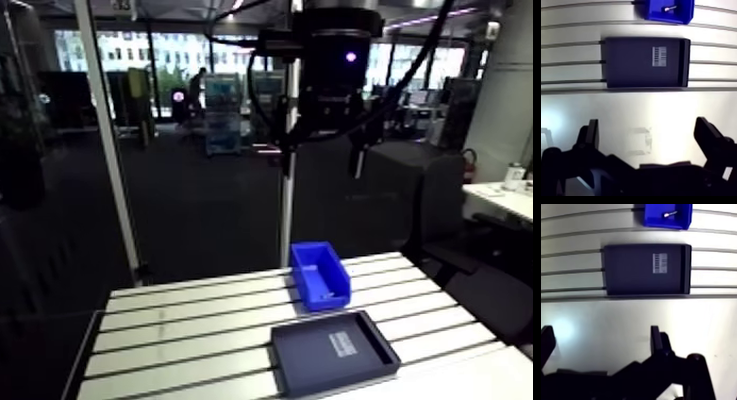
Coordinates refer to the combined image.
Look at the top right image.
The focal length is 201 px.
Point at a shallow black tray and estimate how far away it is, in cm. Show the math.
Pixel: (627, 68)
Edges: (601, 62), (689, 62)
Span in pixels = 689 - 601 = 88 px
Real span ≈ 22.6 cm
Depth = focal length × real span / span in pixels = 201 × 22.6 / 88 = 51.6 cm
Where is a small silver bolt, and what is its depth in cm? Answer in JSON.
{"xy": [668, 9], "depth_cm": 44.2}
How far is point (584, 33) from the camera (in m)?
0.478
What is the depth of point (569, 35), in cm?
48.0
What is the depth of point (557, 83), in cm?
52.9
